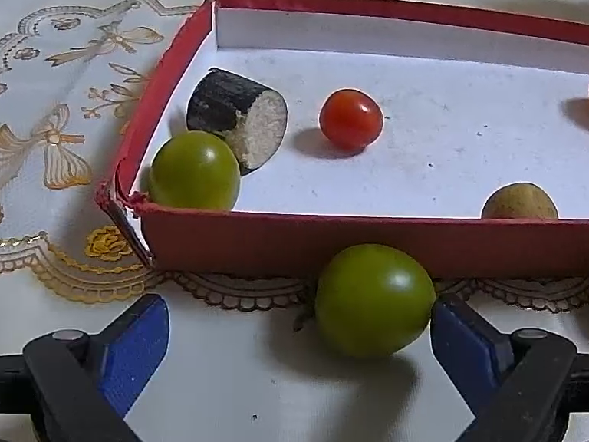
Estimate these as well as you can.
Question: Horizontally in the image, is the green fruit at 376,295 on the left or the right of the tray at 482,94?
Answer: left

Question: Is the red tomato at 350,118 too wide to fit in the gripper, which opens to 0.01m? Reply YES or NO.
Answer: YES

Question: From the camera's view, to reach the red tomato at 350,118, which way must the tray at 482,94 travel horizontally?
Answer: left

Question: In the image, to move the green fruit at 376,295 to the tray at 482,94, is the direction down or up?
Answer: up

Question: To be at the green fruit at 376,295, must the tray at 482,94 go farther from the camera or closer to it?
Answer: closer

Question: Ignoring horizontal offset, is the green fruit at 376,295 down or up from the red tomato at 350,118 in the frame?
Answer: down

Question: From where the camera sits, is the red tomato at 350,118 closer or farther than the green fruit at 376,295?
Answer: farther

